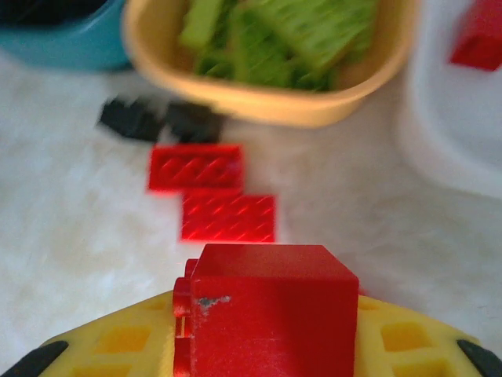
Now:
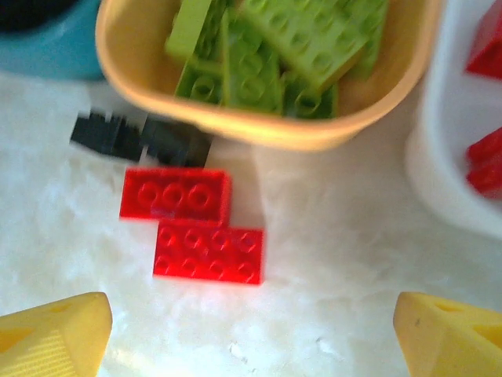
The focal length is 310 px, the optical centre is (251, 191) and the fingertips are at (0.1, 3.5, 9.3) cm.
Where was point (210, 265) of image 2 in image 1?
[230, 228]
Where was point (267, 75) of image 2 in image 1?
[275, 61]
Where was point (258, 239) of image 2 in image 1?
[272, 204]
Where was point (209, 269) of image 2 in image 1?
[229, 232]
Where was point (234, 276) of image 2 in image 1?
[251, 236]
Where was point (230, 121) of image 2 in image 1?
[244, 97]
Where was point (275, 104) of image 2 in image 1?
[283, 84]
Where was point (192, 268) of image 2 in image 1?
[214, 231]
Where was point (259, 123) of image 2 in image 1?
[270, 97]
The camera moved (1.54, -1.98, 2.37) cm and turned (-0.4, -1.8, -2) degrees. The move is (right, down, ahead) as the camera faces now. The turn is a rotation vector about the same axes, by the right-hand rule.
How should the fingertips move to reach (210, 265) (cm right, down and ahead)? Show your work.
Match in image 1: (230, 228)
Lens distortion: small
Without the rotation = (230, 228) rotated by (0.4, 1.8, 2) degrees = (239, 225)
Shift in y = 225 − 265 = -40 px
Pixels from centre = 225 − 191 = 34 px
Depth = (focal length × move down − pixels from centre × move ahead) / shift = (310 × (-1.98) − 34 × 2.37) / (-40) = (-613.8 − 80.58) / (-40) = -694.38 / (-40) = 17.4 cm
Right of the camera = (x − centre x) × depth / focal length = (210 − 251) × 17.4 / 310 = -2.3 cm
Down from the camera = (y − centre y) × depth / focal length = (265 − 191) × 17.4 / 310 = 4.2 cm
From the fingertips = (right, down, depth) − fingertips = (-2.3, 4.2, 17.4) − (0.1, 3.5, 9.3) = (-2.4, 0.7, 8.1) cm
Would closing now pinch that exact spot? no
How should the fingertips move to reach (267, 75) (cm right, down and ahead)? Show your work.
Match in image 1: (275, 61)
Lens distortion: small
Without the rotation = (275, 61) rotated by (0.4, 1.8, 2) degrees = (290, 59)
Shift in x = 290 − 267 = 23 px
Pixels from centre = 290 − 251 = 39 px
Depth = (focal length × move right − pixels from centre × move ahead) / shift = (310 × 1.54 − 39 × 2.37) / 23 = (477.4 − 92.43) / 23 = 384.97 / 23 = 16.7 cm
Right of the camera = (x − centre x) × depth / focal length = (267 − 251) × 16.7 / 310 = 0.9 cm
Down from the camera = (y − centre y) × depth / focal length = (75 − 191) × 16.7 / 310 = -6.2 cm
From the fingertips = (right, down, depth) − fingertips = (0.9, -6.2, 16.7) − (0.1, 3.5, 9.3) = (0.8, -9.7, 7.4) cm
Would closing now pinch that exact spot? no
